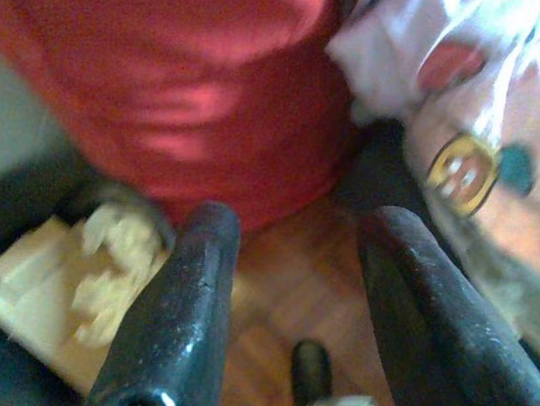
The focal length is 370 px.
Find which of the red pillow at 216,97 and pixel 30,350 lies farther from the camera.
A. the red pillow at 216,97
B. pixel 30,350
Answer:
B.
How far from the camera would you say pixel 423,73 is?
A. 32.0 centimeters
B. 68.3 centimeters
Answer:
A.
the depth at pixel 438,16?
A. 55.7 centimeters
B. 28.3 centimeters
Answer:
B.
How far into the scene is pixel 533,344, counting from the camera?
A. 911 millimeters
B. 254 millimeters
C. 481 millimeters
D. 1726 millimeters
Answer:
C.
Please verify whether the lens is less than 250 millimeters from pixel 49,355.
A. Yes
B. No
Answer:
B.
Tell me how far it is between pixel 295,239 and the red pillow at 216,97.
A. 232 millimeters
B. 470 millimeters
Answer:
B.
